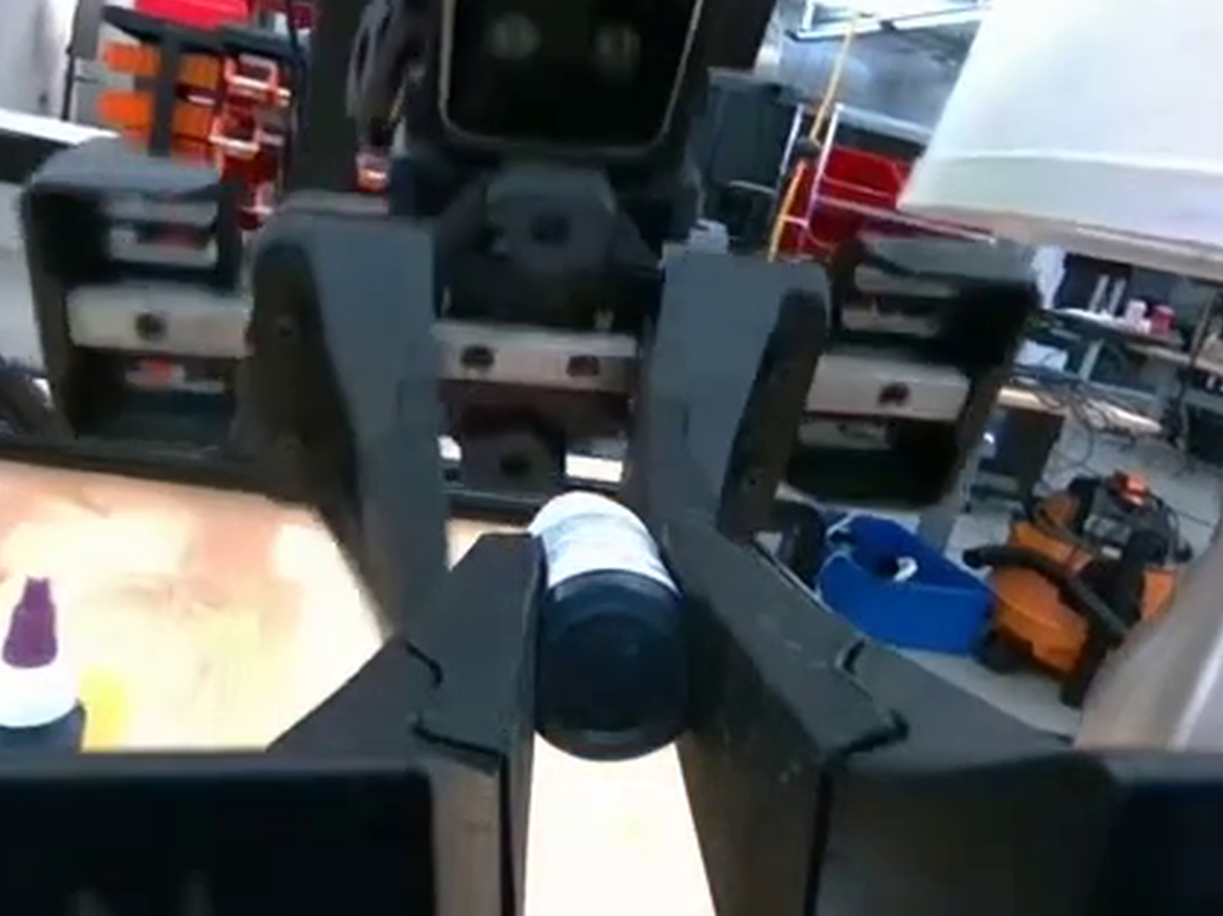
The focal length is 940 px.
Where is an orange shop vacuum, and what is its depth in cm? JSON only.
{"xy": [1093, 552], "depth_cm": 252.2}
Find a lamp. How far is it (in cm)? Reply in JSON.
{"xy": [1183, 129], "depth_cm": 19.3}
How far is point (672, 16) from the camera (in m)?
0.166
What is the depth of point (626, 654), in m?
0.086
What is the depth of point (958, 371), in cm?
18.4
